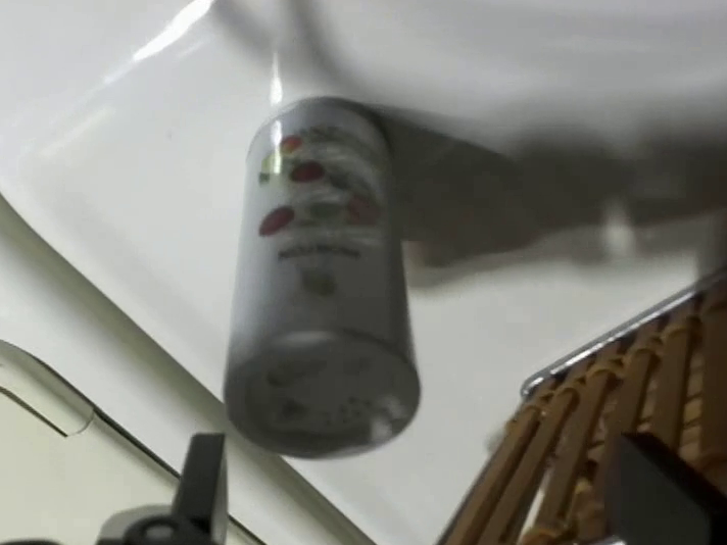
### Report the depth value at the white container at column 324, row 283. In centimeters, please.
It's 15.4 centimeters away.

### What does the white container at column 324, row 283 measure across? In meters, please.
roughly 0.038 meters

